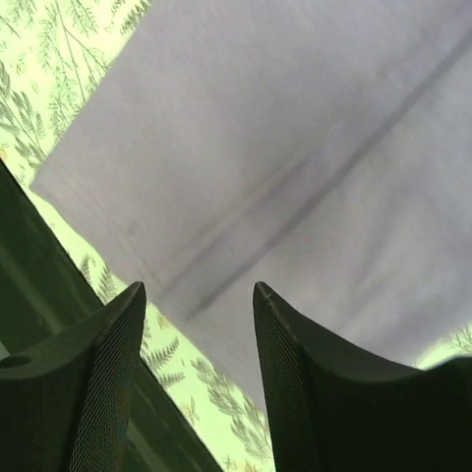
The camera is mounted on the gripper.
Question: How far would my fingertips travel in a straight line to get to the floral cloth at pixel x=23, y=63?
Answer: 21.5 cm

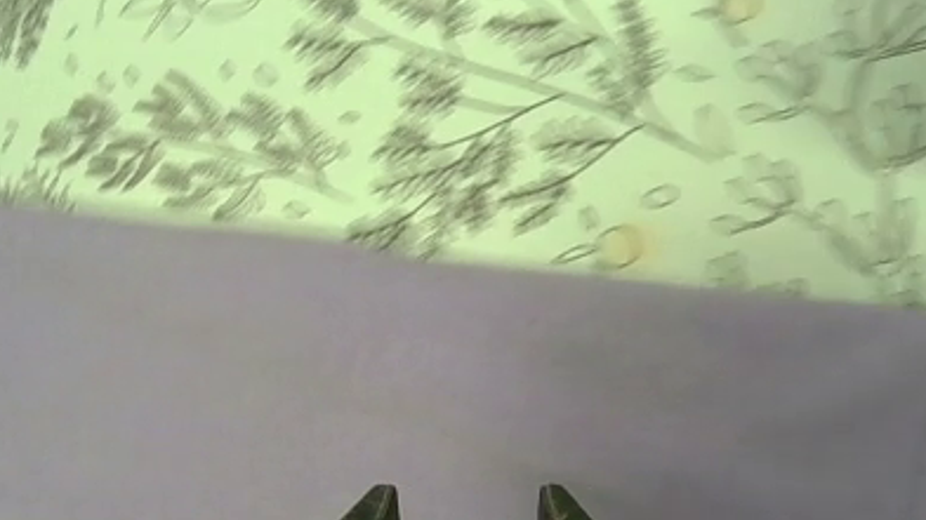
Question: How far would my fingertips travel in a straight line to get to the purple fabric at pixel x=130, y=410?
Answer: 15.1 cm

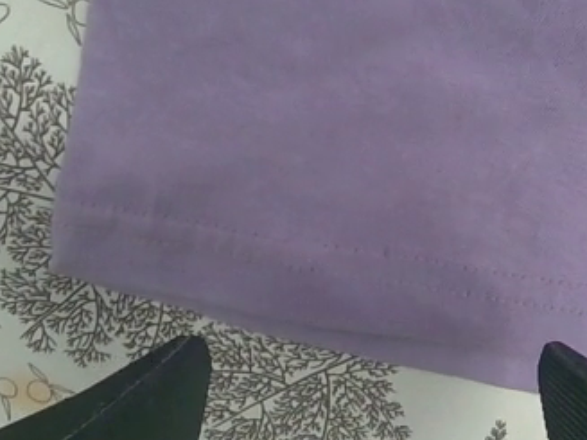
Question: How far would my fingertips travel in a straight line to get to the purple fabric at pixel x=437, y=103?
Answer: 5.8 cm

